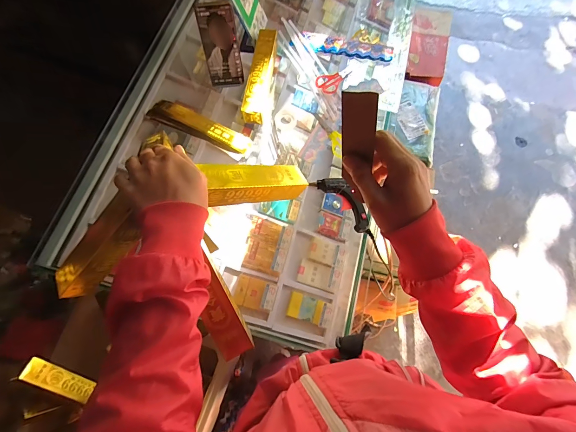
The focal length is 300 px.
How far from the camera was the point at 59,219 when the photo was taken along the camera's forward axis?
596 mm

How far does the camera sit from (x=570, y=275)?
1262 millimetres

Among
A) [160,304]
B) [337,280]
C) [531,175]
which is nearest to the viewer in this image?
[160,304]

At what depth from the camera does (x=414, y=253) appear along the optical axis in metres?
0.293

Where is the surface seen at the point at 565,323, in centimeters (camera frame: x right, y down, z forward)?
(112.8, 43.7, 122.2)

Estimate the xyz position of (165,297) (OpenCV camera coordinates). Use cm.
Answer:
(-10.9, 7.3, 26.8)

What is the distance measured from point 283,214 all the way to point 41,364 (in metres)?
0.585

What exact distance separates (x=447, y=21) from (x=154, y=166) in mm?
1121

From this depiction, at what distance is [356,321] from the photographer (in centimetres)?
123.7

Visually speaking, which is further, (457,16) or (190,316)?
(457,16)

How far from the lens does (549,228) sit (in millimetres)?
1317

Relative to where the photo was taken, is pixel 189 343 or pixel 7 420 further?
pixel 7 420

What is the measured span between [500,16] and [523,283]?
5.271 ft

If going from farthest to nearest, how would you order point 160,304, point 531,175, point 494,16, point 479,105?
1. point 494,16
2. point 479,105
3. point 531,175
4. point 160,304

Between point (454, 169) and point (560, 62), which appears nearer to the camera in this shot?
point (454, 169)

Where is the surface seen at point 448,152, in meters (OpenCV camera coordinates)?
(0.795, -0.316, 1.489)

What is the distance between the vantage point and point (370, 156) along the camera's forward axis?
0.312m

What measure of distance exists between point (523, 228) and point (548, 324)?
397 mm

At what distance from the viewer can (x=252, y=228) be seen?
0.704 meters

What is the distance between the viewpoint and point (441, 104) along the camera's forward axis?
161.9 centimetres

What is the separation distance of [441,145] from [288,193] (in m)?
1.311

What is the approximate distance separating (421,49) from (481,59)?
965mm

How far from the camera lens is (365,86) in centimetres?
67.5
